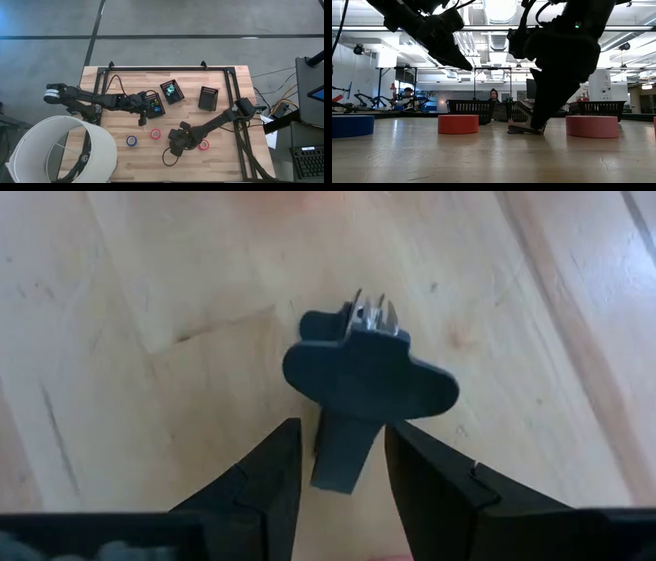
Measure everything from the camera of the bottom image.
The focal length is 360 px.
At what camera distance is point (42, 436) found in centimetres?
11.2

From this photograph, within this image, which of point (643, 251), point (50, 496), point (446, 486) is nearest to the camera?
point (446, 486)

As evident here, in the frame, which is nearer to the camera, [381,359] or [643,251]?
[381,359]

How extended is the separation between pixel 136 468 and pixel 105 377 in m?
0.031

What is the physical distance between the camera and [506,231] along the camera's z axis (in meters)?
0.129

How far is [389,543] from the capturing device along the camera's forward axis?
11.7 centimetres

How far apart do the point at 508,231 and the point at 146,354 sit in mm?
130

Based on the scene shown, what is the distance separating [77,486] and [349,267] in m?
0.112

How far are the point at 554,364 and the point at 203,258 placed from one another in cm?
12.4

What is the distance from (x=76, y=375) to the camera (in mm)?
114

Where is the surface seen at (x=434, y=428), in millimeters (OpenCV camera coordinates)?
(35, 17, 121)

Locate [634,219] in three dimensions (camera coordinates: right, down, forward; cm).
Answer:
(11.0, -5.6, 13.2)

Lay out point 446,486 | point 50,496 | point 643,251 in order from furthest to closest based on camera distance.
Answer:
point 643,251, point 50,496, point 446,486

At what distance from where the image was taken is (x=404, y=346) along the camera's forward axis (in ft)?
0.254

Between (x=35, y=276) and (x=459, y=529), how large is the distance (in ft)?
0.470

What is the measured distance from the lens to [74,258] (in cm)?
11.7

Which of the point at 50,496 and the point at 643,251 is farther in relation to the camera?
the point at 643,251

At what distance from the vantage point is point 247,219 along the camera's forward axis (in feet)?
0.402

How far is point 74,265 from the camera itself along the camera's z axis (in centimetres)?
11.7

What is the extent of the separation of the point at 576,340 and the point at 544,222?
0.043 metres

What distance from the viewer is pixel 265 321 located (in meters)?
0.120

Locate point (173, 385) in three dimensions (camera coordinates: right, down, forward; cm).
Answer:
(-5.0, 0.3, 11.6)

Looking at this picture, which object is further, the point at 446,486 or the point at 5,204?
the point at 5,204
